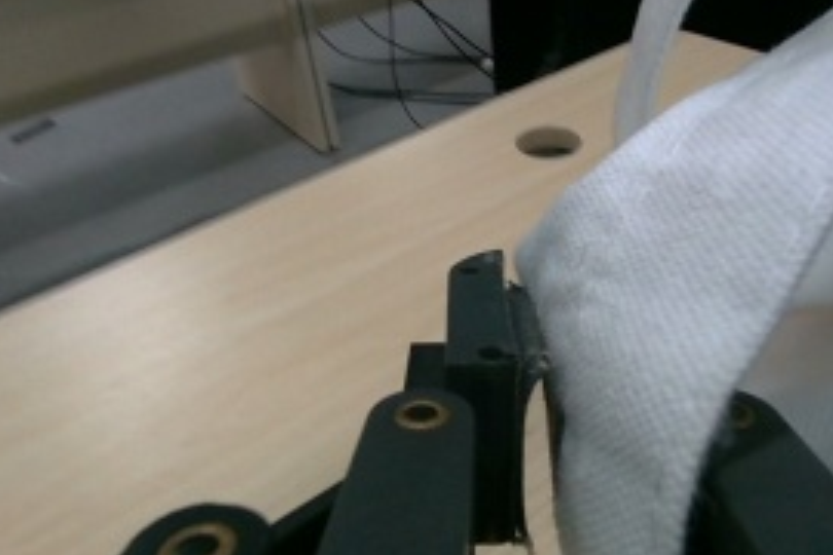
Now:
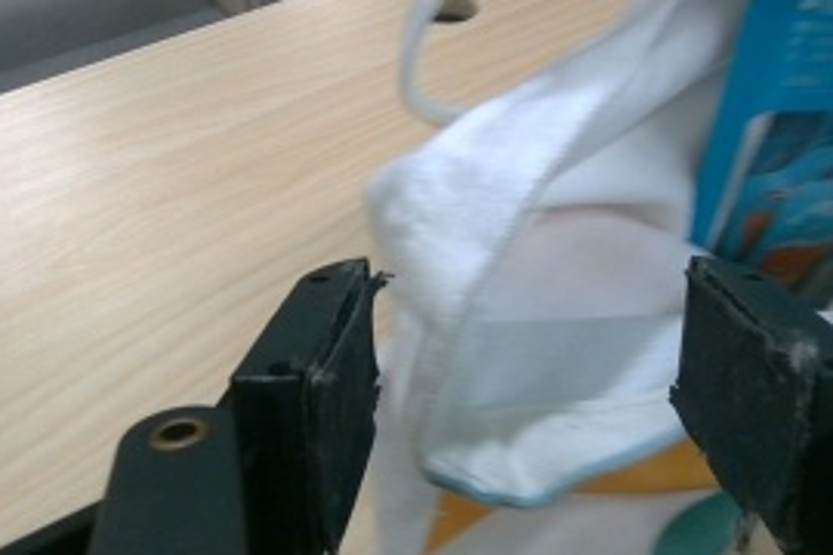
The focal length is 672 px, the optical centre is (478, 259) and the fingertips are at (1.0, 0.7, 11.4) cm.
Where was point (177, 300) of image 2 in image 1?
[312, 480]
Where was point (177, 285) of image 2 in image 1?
[310, 461]
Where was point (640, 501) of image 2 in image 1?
out of view
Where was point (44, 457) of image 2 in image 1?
out of view
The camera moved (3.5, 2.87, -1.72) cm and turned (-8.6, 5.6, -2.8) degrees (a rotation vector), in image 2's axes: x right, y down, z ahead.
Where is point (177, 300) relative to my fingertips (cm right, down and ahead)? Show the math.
In image 1: (312, 480)
Lens distortion: small
Without the rotation = (312, 480) rotated by (8.6, -5.6, 2.8) degrees = (240, 368)
Parallax in y = 368 − 300 = 68 px
Pixels from centre = 368 − 259 = 109 px
Depth = (focal length × move down − pixels from centre × move ahead) / parallax = (672 × 2.87 − 109 × (-1.72)) / 68 = (1928.64 − (-187.48)) / 68 = 2116.12 / 68 = 31.1 cm
Right of the camera = (x − centre x) × depth / focal length = (177 − 478) × 31.1 / 672 = -13.9 cm
Down from the camera = (y − centre y) × depth / focal length = (300 − 259) × 31.1 / 672 = 1.9 cm
From the fingertips = (right, down, depth) − fingertips = (-13.9, 1.9, 31.1) − (1.0, 0.7, 11.4) = (-14.9, 1.2, 19.7) cm
Between the fingers? no
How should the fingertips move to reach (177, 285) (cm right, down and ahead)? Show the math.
In image 1: (310, 461)
Lens distortion: small
Without the rotation = (310, 461) rotated by (8.6, -5.6, 2.8) degrees = (238, 349)
Parallax in y = 349 − 285 = 64 px
Pixels from centre = 349 − 259 = 90 px
Depth = (focal length × move down − pixels from centre × move ahead) / parallax = (672 × 2.87 − 90 × (-1.72)) / 64 = (1928.64 − (-154.8)) / 64 = 2083.44 / 64 = 32.6 cm
Right of the camera = (x − centre x) × depth / focal length = (177 − 478) × 32.6 / 672 = -14.6 cm
Down from the camera = (y − centre y) × depth / focal length = (285 − 259) × 32.6 / 672 = 1.3 cm
From the fingertips = (right, down, depth) − fingertips = (-14.6, 1.3, 32.6) − (1.0, 0.7, 11.4) = (-15.6, 0.6, 21.2) cm
Between the fingers? no
